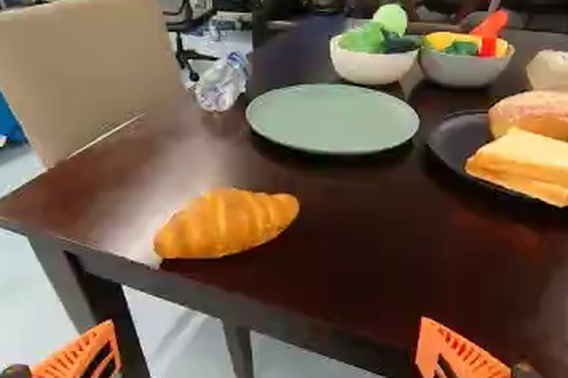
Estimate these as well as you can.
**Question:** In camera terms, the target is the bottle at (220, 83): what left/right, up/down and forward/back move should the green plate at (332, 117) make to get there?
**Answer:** 17.4 centimetres to the left, then 5.1 centimetres up, then 0.3 centimetres back

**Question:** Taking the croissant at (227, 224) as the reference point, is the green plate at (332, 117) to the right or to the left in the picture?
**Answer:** right

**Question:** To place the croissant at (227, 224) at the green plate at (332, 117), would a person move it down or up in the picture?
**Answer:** up

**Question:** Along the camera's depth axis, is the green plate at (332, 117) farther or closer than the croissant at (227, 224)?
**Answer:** farther

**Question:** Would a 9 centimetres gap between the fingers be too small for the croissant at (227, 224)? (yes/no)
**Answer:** no

